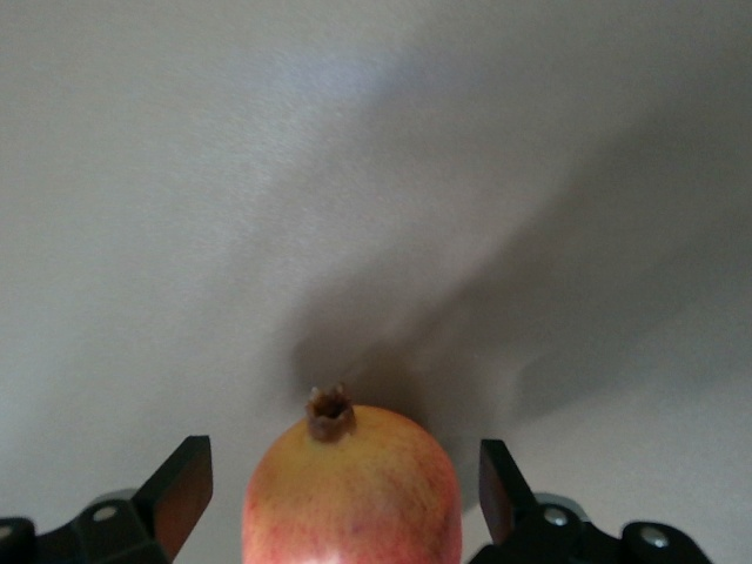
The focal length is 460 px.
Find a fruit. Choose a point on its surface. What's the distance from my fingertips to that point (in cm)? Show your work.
Where the fingertips would meet: at (349, 449), depth ≈ 16.4 cm
Fruit: at (356, 487), depth ≈ 12.9 cm
Ahead = object depth − fingertip depth = 12.9 − 16.4 = -3.5 cm
Right of the fingertips ≈ 0.4 cm
Down from the fingertips ≈ -0.2 cm
Distance = √(ahead² + right² + down²) = √((-3.5)² + 0.4² + (-0.2)²) = 3.5 cm
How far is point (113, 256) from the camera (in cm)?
18.1
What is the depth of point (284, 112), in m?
0.152
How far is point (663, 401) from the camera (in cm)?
15.9
